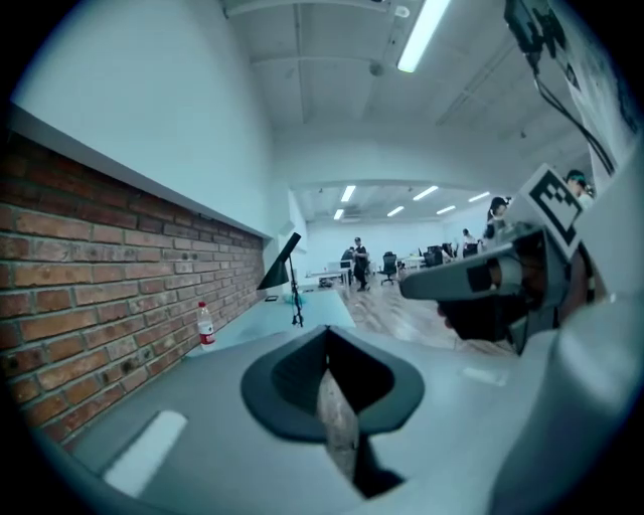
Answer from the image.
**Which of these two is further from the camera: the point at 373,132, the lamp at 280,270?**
point at 373,132

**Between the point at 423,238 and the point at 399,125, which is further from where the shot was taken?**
point at 423,238

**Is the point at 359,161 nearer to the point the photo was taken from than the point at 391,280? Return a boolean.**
True

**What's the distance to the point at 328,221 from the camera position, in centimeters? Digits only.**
505

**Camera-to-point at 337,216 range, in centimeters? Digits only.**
500

